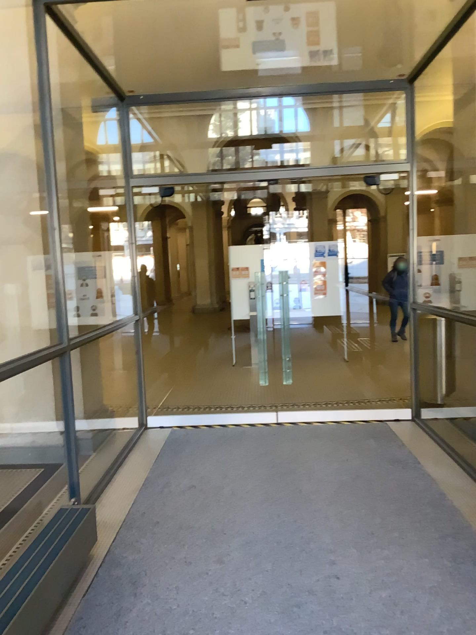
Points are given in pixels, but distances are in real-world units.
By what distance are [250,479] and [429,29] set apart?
11.6ft

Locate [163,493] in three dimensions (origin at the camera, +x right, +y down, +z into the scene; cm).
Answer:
(-52, 129, 371)

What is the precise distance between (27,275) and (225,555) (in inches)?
114

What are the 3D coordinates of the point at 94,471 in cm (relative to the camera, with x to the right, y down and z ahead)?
(-109, 122, 400)

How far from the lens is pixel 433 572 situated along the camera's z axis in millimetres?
2619

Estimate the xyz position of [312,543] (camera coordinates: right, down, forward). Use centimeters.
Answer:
(42, 131, 296)

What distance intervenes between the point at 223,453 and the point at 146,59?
3204 mm

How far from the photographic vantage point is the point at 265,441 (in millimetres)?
4676

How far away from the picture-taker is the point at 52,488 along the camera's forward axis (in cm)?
375

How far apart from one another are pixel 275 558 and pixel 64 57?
13.6 ft

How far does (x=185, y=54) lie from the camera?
4023 millimetres

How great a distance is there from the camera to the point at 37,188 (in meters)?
4.43

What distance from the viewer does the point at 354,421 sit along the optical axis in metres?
4.91

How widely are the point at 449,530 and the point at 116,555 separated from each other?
6.16ft

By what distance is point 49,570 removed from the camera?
2326mm

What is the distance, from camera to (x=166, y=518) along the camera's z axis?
3346 millimetres

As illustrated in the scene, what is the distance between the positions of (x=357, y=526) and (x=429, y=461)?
116 cm

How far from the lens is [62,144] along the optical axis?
14.6 feet
